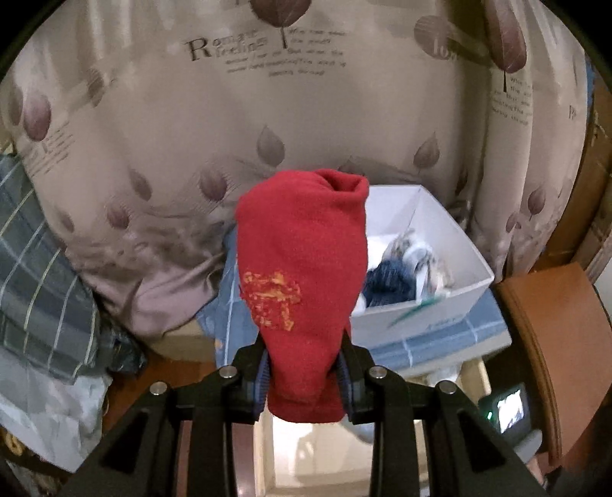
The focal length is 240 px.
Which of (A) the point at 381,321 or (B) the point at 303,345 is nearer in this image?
(B) the point at 303,345

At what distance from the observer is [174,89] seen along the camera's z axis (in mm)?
246

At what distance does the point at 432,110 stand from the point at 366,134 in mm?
122

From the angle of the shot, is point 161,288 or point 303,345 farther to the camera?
point 161,288

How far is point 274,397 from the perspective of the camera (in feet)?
0.339

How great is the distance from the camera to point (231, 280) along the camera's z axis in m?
0.385

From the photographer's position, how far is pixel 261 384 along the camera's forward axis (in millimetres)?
78

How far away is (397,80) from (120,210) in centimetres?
58.8

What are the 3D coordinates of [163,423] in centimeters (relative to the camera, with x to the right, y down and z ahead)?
(-4.2, 4.9, 5.0)

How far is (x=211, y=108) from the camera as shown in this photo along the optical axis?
29.0cm

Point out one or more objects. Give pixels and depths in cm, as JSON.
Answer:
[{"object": "blue checked bedsheet", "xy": [440, 344], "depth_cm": 27.7}, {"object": "white box", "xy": [455, 245], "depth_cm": 29.6}, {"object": "leaf-printed curtain", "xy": [230, 115], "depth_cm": 30.7}]

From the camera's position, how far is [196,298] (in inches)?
22.77

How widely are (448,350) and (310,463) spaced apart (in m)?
0.284

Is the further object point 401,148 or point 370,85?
point 401,148

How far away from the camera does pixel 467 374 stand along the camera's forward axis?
333mm

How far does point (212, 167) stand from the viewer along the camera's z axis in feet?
1.310

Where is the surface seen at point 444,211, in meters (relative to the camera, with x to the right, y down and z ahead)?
(0.220, -0.079, 0.311)

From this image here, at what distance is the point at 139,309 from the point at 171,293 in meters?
0.115
